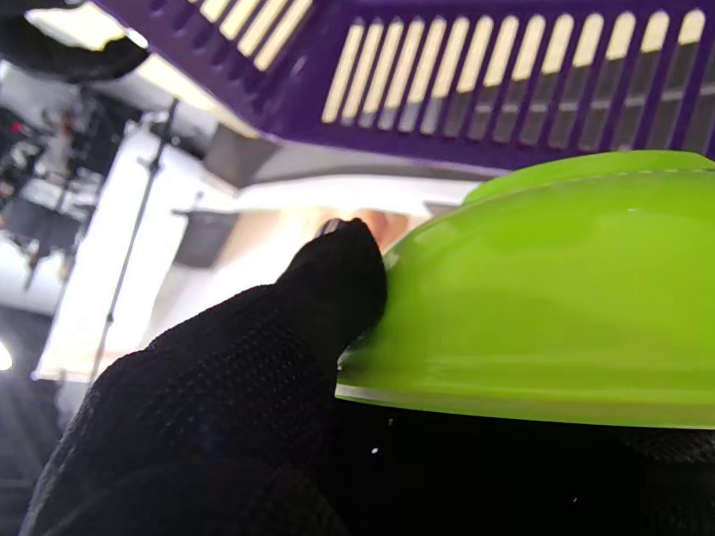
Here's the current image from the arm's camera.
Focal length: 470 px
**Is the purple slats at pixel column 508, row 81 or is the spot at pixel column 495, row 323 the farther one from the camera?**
Probably the purple slats at pixel column 508, row 81.

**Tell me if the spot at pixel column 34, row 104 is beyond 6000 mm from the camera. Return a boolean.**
False

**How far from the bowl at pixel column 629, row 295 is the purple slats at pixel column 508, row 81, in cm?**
Just about 33 cm.

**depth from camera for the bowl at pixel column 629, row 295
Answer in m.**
Around 0.08 m.

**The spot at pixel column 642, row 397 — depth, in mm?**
The spot at pixel column 642, row 397 sits about 74 mm away.

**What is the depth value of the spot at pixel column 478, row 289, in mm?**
Close to 92 mm.

